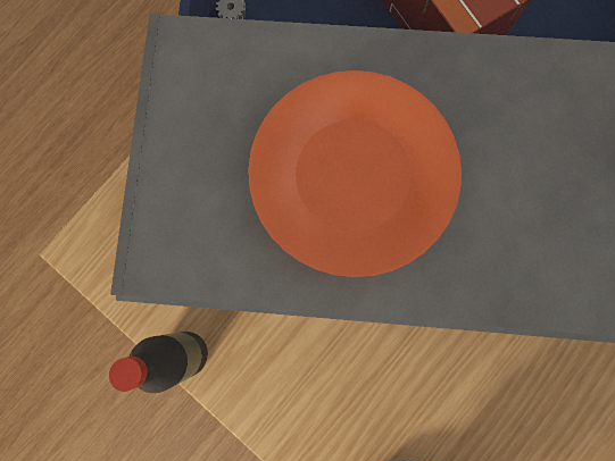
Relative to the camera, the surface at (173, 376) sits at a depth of 58 cm.
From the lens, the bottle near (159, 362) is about 55 cm away.
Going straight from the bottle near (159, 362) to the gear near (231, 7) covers 35 cm.
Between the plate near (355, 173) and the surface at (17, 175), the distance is 144 cm.
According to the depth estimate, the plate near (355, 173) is 37 cm from the camera.
